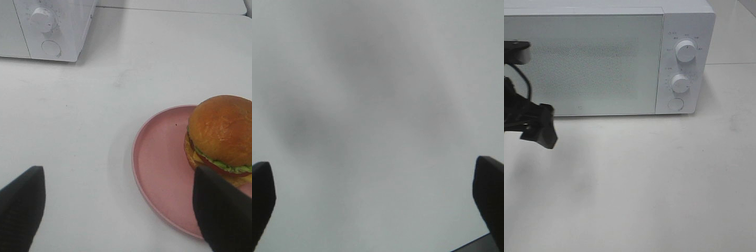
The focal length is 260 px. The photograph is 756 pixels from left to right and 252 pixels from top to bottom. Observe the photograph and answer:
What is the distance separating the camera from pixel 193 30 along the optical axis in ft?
2.022

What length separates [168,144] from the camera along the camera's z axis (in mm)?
404

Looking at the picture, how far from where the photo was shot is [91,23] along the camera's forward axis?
62.4cm

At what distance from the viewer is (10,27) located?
461mm

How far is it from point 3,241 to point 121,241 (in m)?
0.269

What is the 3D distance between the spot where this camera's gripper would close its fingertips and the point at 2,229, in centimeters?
5.5

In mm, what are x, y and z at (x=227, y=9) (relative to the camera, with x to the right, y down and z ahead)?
(262, -301, 678)

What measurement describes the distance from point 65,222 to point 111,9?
0.537m

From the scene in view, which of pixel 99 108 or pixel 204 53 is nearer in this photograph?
pixel 99 108

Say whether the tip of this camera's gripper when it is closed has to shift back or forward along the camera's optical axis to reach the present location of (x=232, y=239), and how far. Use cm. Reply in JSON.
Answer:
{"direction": "back", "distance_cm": 3.2}

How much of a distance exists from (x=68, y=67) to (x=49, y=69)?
0.130ft

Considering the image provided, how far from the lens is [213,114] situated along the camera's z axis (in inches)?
12.72

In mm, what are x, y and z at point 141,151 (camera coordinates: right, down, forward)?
(24, 37, 392)

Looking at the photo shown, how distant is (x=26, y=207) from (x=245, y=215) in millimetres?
74

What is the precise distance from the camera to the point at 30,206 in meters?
0.100

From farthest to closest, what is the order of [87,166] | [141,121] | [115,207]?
[141,121]
[87,166]
[115,207]

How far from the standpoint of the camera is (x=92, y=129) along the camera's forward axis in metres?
0.428

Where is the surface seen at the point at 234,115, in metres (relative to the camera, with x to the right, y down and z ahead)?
(0.128, -0.012, 0.313)

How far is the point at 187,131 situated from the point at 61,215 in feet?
0.658

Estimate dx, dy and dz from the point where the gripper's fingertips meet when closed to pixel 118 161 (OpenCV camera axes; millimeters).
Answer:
(-9, 27, 270)

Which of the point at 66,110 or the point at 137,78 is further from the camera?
the point at 137,78

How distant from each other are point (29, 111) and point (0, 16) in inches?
6.72

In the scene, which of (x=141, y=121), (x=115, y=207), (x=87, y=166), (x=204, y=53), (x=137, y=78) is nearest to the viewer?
(x=115, y=207)

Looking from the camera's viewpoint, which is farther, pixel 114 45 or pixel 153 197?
pixel 114 45

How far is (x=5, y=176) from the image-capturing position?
0.373 m

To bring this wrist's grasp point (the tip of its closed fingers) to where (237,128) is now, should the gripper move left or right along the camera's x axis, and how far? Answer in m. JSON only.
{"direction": "right", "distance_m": 0.131}

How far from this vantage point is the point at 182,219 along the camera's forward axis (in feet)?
1.103
